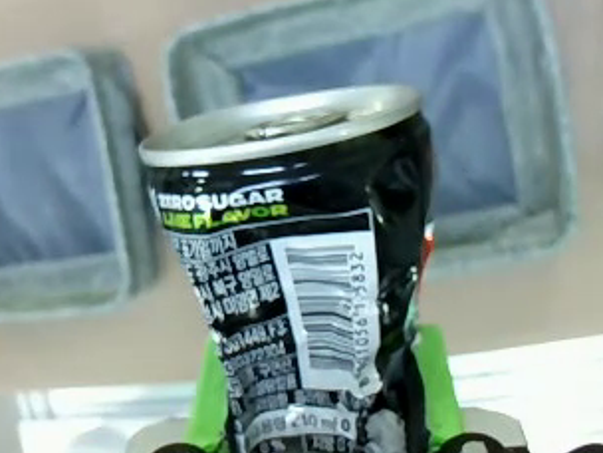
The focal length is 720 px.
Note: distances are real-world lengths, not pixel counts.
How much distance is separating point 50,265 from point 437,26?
423 millimetres

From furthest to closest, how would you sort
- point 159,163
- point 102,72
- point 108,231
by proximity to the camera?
point 108,231
point 102,72
point 159,163

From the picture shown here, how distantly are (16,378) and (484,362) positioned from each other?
501mm

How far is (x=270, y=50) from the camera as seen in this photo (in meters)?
0.59

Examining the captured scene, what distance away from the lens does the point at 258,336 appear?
0.379 ft

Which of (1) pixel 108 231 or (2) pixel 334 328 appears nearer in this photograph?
(2) pixel 334 328

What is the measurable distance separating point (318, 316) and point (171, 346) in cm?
58.6

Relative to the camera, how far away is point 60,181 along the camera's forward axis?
0.66 meters

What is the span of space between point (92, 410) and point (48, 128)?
395mm

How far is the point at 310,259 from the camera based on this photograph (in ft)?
0.36

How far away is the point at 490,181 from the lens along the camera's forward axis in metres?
0.58

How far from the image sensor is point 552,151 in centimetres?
53.4

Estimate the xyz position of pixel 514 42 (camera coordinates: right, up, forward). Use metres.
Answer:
(0.170, 0.145, 0.550)

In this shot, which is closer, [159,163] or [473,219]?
[159,163]

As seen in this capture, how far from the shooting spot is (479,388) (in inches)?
30.34

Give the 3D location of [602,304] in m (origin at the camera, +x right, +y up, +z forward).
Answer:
(0.259, -0.070, 0.591)

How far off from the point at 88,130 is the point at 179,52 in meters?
0.15

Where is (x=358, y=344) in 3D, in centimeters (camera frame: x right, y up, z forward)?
(0.9, -1.9, 11.7)

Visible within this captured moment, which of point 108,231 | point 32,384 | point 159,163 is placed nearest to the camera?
point 159,163

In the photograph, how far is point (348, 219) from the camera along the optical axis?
108 mm

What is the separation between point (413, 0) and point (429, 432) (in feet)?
1.62

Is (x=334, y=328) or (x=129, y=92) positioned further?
(x=129, y=92)

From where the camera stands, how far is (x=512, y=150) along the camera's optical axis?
573 mm
